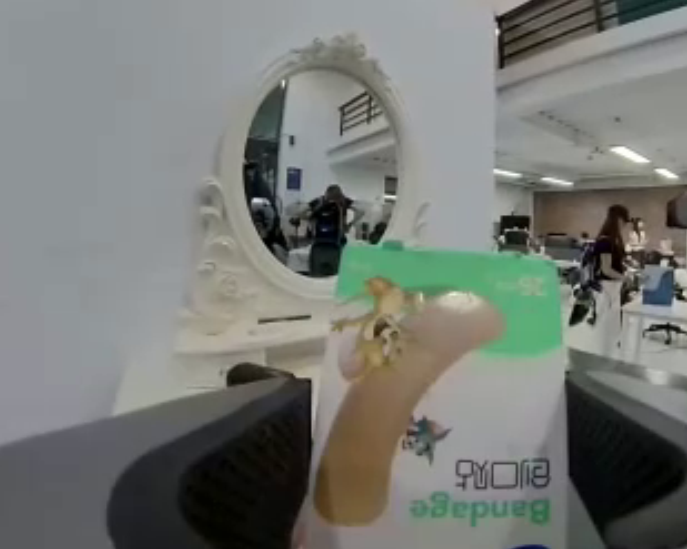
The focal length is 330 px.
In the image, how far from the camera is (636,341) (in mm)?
2461

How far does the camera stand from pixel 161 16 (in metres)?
0.64

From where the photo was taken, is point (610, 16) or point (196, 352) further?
point (610, 16)

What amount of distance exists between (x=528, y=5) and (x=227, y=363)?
4391mm

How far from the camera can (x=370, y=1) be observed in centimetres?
81.3

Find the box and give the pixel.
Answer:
(441,436)

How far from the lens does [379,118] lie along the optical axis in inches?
36.29

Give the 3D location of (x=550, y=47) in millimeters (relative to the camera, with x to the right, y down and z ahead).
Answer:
(2013, -2295, 2435)

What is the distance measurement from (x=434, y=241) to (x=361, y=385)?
0.98 m

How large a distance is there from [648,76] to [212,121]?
10.381 ft

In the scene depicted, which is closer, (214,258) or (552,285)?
(552,285)

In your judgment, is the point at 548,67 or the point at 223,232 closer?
the point at 223,232

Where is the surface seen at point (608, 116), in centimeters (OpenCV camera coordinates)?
(314.7, -185.4, 289.0)

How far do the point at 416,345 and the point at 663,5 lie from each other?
361.9 cm

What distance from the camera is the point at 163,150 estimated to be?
28.00 inches

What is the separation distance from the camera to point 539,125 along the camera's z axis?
11.553 feet

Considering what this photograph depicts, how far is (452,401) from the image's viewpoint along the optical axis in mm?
100

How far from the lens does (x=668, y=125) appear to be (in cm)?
256.3
